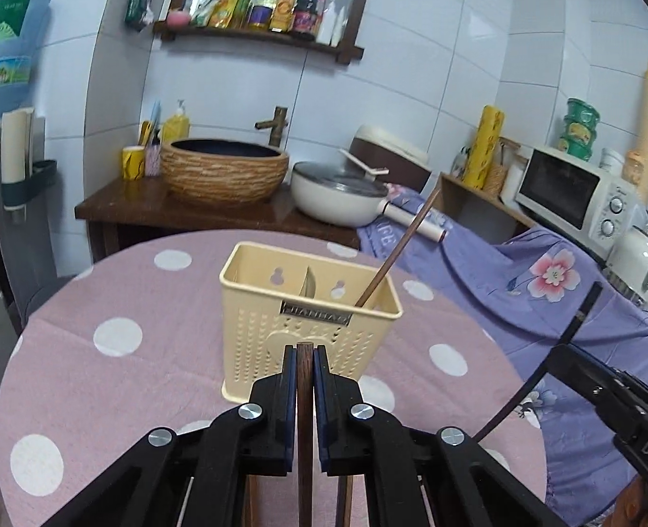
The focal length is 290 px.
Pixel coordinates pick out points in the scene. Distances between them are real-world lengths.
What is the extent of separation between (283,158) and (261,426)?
0.778 meters

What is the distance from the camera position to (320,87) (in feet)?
3.168

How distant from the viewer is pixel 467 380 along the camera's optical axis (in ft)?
1.270

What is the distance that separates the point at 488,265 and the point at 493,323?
18.2cm

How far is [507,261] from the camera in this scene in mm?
767

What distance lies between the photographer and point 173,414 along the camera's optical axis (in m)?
0.239

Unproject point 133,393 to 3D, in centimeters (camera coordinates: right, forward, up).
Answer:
(-20.0, 24.1, -13.6)

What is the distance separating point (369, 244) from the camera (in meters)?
0.795

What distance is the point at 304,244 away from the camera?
65.3cm

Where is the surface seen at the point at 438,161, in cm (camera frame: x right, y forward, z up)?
(52.2, 120.1, 46.1)

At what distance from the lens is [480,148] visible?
101.6cm

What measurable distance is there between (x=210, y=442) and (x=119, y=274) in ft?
1.484

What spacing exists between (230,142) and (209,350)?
0.824 m

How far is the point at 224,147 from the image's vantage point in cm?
92.8

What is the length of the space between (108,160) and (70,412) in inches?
32.44

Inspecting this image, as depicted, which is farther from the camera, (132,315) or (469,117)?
(469,117)

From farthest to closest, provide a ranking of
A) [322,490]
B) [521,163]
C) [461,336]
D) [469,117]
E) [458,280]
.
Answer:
1. [469,117]
2. [521,163]
3. [458,280]
4. [461,336]
5. [322,490]

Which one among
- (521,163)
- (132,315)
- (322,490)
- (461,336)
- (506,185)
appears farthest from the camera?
(506,185)

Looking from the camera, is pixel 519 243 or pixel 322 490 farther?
pixel 519 243

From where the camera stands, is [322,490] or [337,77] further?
[337,77]

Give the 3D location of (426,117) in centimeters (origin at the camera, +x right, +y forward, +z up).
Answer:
(44.6, 109.0, 62.1)

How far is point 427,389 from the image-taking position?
14.03 inches

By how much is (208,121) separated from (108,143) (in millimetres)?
386
